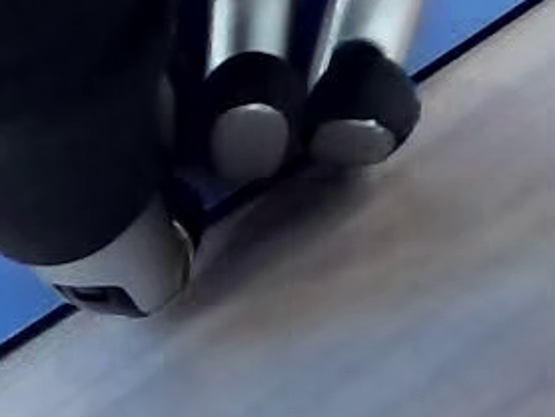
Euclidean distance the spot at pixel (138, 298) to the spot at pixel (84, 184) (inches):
1.4
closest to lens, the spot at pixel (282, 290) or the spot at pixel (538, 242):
spot at pixel (538, 242)
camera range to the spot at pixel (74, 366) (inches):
4.3
